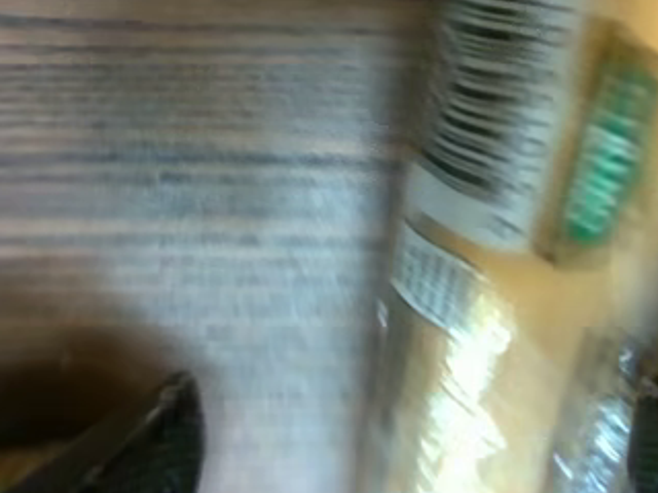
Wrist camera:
Question: Relative to the hand, does the barcode at (510, 13) fall on the left or right?
Answer: right

Question: From the camera, how far is the barcode at (510, 13) (m)? A rough figure will do. Digits only.
Answer: 0.08

Question: how much up/down does the arm need to go, in the end effector's frame, to face the barcode at (510, 13) straight on
Answer in m. A rough figure will do.
Answer: 0.05 up

